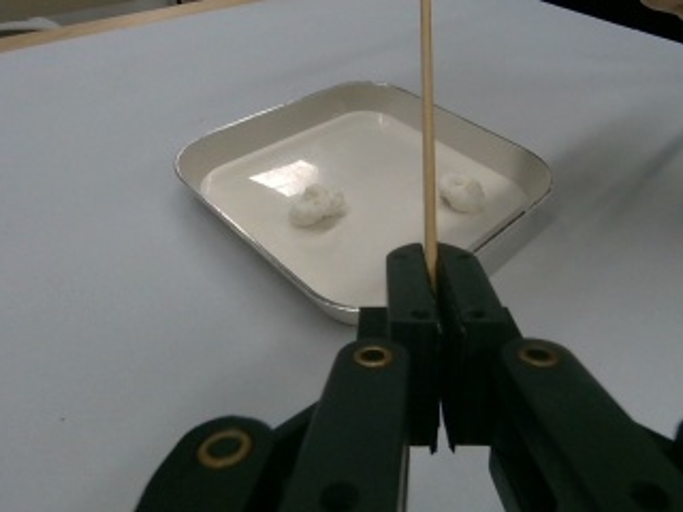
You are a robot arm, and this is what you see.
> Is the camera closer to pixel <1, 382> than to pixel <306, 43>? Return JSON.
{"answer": true}
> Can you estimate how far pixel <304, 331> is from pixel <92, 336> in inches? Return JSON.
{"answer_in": 3.1}
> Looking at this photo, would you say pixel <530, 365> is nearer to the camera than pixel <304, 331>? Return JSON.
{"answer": true}
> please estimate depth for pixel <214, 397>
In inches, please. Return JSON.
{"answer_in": 6.4}
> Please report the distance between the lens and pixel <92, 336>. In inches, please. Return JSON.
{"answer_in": 7.2}
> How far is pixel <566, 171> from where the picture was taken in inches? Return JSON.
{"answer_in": 10.4}
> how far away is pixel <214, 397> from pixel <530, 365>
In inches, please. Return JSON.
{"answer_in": 4.9}
